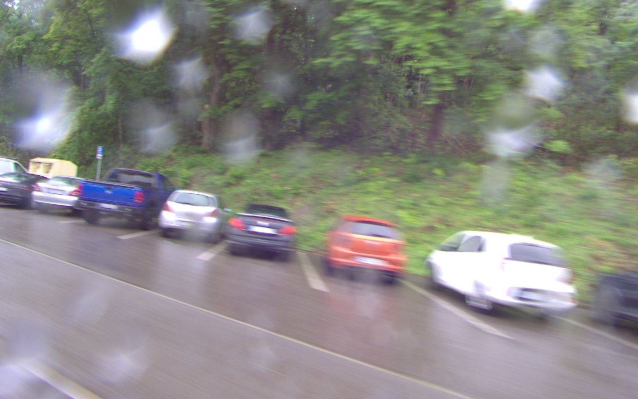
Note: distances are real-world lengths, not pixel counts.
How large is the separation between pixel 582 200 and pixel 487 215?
3934mm

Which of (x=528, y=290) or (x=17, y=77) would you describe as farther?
(x=17, y=77)

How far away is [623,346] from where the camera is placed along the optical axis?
6.86 m

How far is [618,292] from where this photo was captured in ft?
27.3

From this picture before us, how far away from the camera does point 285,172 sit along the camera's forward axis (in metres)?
22.2

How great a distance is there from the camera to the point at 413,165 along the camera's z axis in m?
21.7

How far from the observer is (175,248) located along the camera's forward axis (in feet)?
39.7

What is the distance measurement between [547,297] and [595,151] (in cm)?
3098

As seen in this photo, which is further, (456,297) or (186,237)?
(186,237)

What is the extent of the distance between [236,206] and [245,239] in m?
8.79

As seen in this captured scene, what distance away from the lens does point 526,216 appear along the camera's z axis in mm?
15825

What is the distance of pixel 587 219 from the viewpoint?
15.1 meters

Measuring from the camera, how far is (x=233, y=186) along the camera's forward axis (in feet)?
73.1

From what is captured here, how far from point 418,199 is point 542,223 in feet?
14.8

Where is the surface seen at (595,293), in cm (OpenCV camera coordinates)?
(578, 189, 895)

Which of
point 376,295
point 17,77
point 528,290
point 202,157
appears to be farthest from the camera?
point 17,77

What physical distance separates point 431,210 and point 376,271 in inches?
219

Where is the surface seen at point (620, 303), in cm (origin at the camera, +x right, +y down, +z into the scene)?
(583, 192, 823)

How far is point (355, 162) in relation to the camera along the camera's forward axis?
2318cm

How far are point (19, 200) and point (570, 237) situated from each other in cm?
1971

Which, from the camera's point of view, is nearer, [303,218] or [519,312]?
[519,312]

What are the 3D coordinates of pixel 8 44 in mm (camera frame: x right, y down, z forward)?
(-20026, -9588, 31694)

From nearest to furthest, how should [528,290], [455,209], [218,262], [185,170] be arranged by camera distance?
[528,290] < [218,262] < [455,209] < [185,170]
